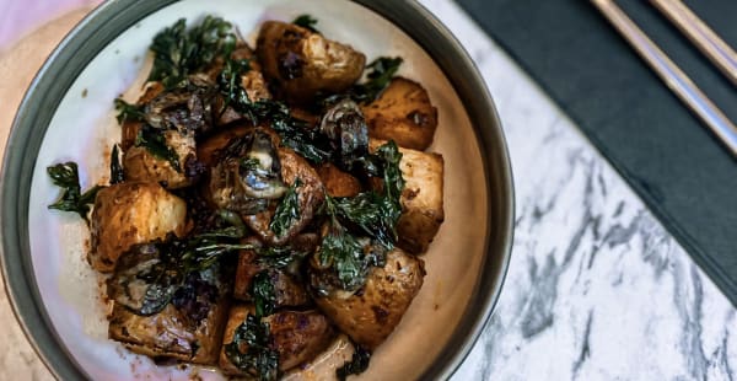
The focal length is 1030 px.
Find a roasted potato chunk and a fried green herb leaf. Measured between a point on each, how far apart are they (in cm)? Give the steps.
Roasted potato chunk: pixel (177, 323), depth ≈ 34.3 cm
Fried green herb leaf: pixel (272, 116), depth ≈ 36.3 cm
Difference in the image plane ≈ 7.6 cm
Depth difference = 36.3 - 34.3 = 2.0 cm
Straight-line distance = √(difference in the image plane² + depth difference²) = √(7.6² + 2.0²) = 7.9 cm
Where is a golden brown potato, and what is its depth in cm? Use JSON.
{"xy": [284, 336], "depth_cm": 34.4}
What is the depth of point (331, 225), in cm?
34.1
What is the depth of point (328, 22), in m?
0.384
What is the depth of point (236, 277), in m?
0.348
